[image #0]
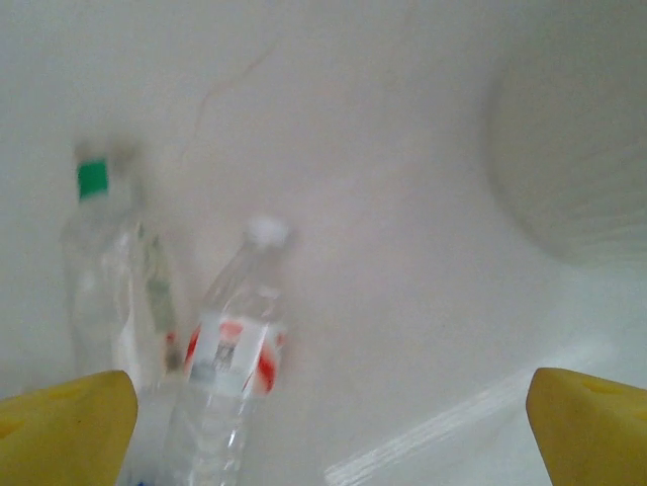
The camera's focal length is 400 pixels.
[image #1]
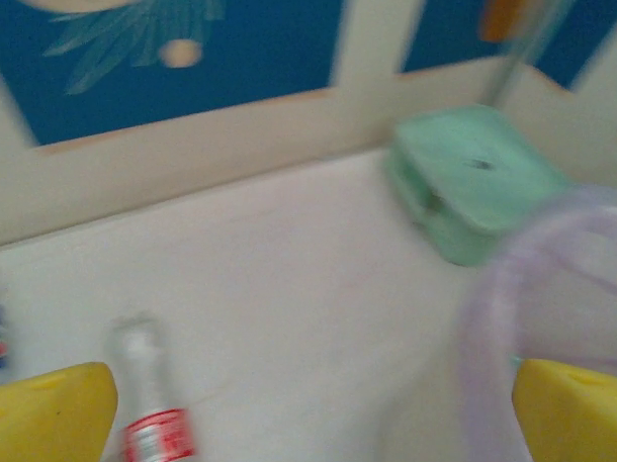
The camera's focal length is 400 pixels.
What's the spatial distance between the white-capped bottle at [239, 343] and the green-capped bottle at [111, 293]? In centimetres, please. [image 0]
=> About 9.8 cm.
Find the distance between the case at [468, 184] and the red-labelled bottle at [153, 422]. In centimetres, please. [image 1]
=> About 50.5 cm.
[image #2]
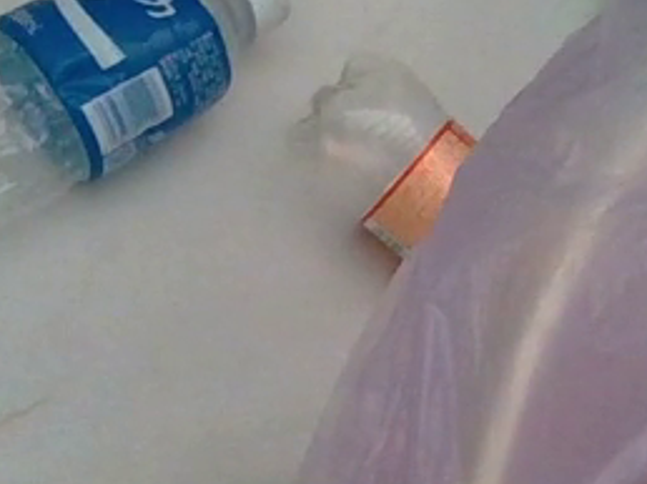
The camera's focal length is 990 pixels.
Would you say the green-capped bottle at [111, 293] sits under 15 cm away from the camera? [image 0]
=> Nope.
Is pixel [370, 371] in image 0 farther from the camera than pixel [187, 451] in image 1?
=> Nope.
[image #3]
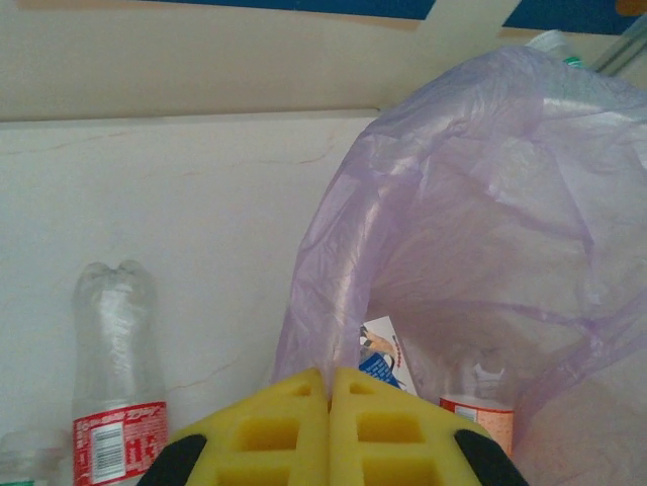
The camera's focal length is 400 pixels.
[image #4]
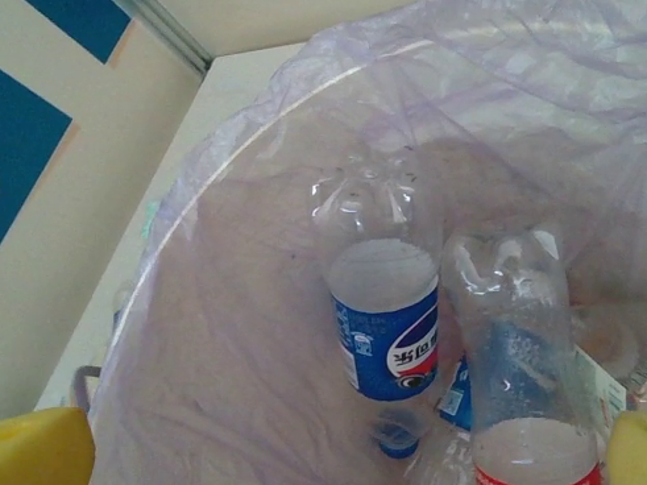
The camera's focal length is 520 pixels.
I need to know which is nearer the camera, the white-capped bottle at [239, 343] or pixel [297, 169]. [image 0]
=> The white-capped bottle at [239, 343].
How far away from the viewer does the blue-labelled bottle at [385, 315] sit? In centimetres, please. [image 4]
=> About 25.7 cm.
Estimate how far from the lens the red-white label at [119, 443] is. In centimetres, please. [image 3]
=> About 27.0 cm.
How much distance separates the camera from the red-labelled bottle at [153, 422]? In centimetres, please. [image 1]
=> About 37.0 cm.
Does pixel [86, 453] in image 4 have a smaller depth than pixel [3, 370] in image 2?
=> Yep.
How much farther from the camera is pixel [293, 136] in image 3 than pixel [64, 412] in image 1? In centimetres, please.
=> 42.7 cm.
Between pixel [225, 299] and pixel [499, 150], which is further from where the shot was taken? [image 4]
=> Pixel [225, 299].
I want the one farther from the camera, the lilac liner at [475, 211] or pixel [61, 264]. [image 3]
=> Pixel [61, 264].
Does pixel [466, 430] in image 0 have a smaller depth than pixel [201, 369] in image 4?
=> Nope.
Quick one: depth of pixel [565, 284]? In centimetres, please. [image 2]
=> About 9.3 cm.
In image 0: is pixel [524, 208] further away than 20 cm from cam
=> Yep.
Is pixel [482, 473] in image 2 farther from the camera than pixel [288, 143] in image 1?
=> Nope.
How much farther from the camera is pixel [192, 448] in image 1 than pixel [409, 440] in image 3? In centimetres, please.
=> 33.9 cm.
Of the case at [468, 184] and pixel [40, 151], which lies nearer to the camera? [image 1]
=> Pixel [40, 151].
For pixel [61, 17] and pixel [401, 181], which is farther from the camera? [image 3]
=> Pixel [61, 17].
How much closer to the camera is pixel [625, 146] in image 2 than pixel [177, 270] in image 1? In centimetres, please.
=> 43.5 cm.
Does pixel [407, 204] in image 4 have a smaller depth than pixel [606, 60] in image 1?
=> Yep.
